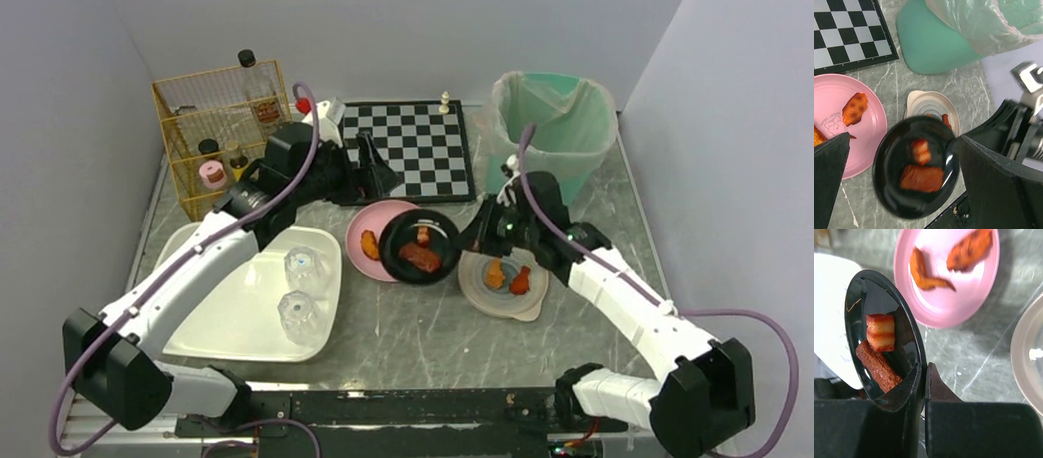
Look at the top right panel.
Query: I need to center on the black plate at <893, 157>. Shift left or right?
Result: left
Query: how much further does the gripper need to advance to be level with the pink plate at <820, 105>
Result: 15.7 cm
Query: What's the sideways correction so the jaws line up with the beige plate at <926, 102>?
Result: right 4.3 cm
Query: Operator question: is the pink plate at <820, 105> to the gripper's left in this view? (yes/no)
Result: yes
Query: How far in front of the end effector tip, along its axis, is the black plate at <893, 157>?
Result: 3.5 cm
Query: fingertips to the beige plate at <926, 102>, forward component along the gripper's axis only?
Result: 26.3 cm
